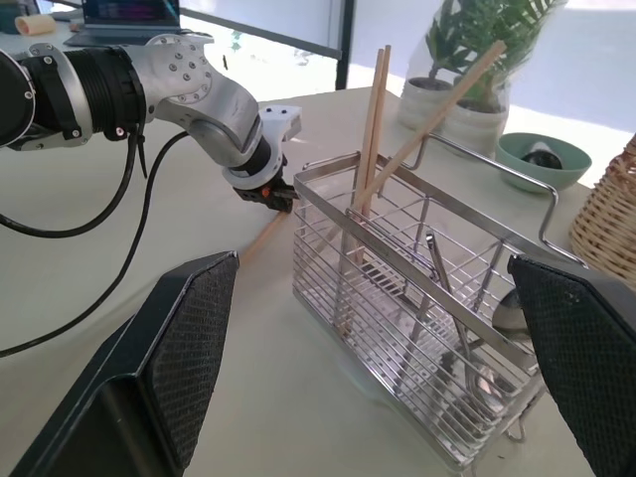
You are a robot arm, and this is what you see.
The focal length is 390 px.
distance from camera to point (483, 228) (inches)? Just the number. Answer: 9.9
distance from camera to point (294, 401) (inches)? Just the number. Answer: 11.6
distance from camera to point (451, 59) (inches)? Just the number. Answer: 25.8
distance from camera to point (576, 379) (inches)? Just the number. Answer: 2.9
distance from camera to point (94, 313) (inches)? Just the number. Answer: 13.5
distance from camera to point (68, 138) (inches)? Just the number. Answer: 10.4
